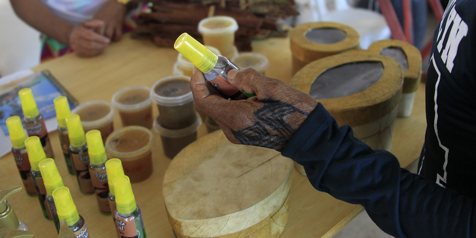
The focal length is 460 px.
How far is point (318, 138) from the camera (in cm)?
48.3
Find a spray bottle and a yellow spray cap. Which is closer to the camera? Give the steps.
Spray bottle: at (98, 169), depth: about 57.0 cm
Yellow spray cap: at (196, 53), depth: about 49.7 cm
Depths: 49.7 < 57.0
Answer: yellow spray cap
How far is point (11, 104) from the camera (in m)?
0.80
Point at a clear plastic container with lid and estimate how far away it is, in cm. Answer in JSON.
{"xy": [132, 151], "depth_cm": 65.0}
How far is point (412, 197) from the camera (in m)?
0.47
